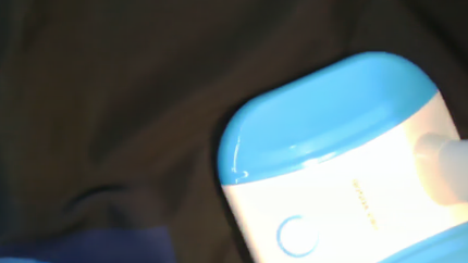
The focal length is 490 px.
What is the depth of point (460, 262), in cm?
32.0
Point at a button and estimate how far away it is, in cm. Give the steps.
Position in the image: (297, 230)
Edges: (283, 250), (312, 222)
Apparent size = √((312 - 283)² + (250 - 222)²) = 40 px
Real size ≈ 2.4 cm
Distance = focal length × real size / apparent size = 490 × 2.4 / 40 = 29.4 cm
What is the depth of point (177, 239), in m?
0.314
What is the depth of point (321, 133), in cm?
30.2
